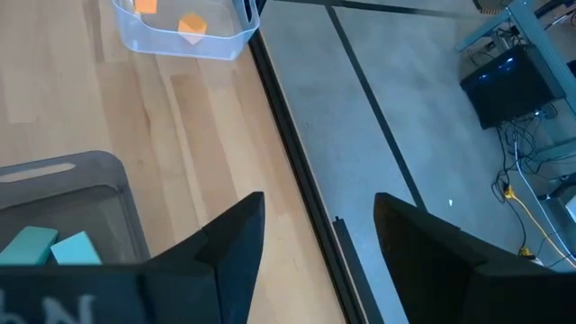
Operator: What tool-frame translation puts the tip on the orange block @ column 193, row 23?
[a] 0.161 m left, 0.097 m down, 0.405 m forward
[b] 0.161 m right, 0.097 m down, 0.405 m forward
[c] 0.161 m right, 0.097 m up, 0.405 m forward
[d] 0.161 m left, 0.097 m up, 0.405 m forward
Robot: d
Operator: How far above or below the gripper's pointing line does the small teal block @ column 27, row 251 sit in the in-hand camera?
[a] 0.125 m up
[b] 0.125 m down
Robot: b
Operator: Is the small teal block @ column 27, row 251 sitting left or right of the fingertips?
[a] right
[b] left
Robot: b
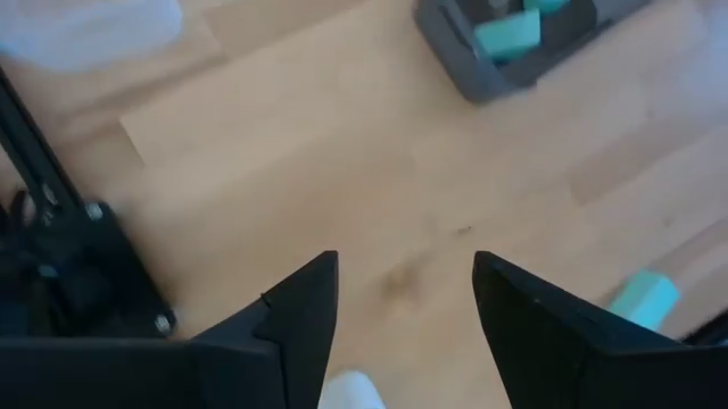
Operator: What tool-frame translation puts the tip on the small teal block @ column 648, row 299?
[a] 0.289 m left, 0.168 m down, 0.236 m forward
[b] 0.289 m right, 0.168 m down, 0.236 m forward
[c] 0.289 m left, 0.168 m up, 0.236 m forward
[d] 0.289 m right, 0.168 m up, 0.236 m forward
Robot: b
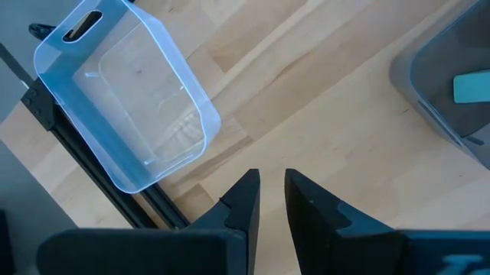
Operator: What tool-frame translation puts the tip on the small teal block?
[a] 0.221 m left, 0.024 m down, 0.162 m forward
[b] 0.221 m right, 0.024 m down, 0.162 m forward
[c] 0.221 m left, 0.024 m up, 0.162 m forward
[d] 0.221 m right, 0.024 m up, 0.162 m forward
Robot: d
